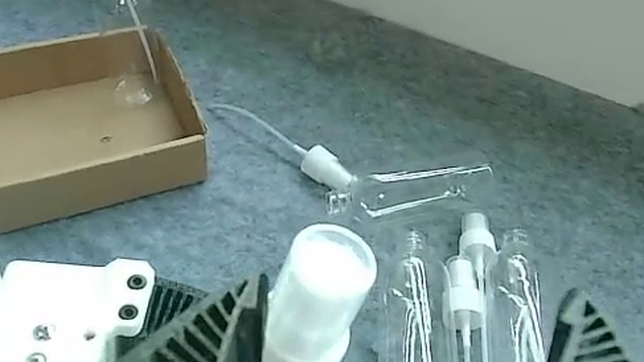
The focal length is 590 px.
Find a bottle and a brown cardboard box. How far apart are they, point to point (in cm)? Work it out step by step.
Bottle: at (515, 312), depth ≈ 35.8 cm
Brown cardboard box: at (44, 147), depth ≈ 43.4 cm
Difference in the image plane ≈ 33.2 cm
Depth difference = 43.4 − 35.8 = 7.6 cm
Straight-line distance = √(difference in the image plane² + depth difference²) = √(33.2² + 7.6²) = 34.1 cm
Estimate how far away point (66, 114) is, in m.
0.460
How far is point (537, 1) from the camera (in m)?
0.489
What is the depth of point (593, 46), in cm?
48.7
